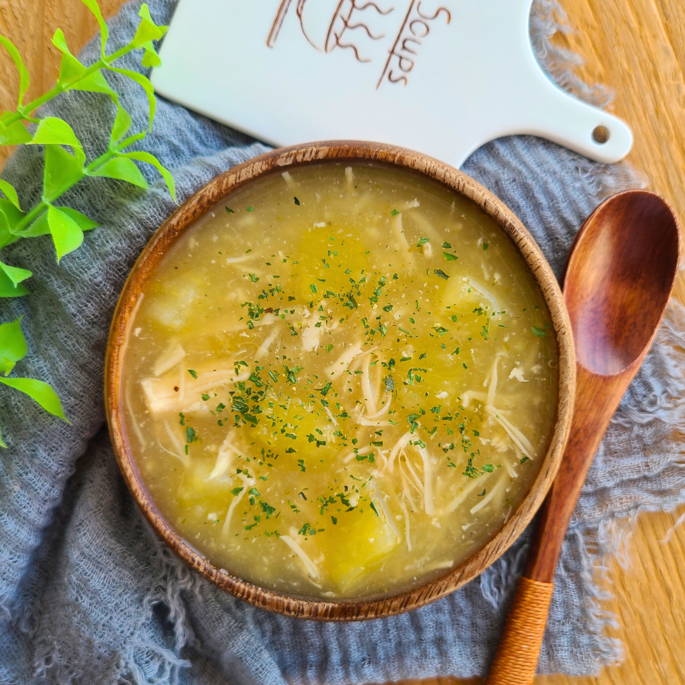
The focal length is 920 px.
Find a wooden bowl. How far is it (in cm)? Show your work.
Location: (204, 206)
Edges: (307, 144), (375, 617)
Size in the image = √((375 − 307)² + (617 − 144)²) = 478 px
Real size ≈ 14.6 cm
Depth = focal length × real size / size in the image = 920 × 14.6 / 478 = 28.1 cm
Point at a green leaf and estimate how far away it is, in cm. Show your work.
Location: (144, 86)
Edges: (114, 66), (154, 117)
Size in the image = √((154 − 114)² + (117 − 66)²) = 65 px
Real size ≈ 1.9 cm
Depth = focal length × real size / size in the image = 920 × 1.9 / 65 = 26.9 cm
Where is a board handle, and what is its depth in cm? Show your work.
Location: (582, 127)
Edges: (537, 105), (628, 149)
Size in the image = √((628 − 537)² + (149 − 105)²) = 101 px
Real size ≈ 3.7 cm
Depth = focal length × real size / size in the image = 920 × 3.7 / 101 = 33.7 cm
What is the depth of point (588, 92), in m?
0.338
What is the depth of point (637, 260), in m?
0.326
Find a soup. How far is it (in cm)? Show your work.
Location: (340, 382)
Edges: (186, 539), (495, 224)
Size in the image = √((495 − 186)² + (539 − 224)²) = 441 px
Real size ≈ 13.6 cm
Depth = focal length × real size / size in the image = 920 × 13.6 / 441 = 28.4 cm
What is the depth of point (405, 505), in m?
0.288
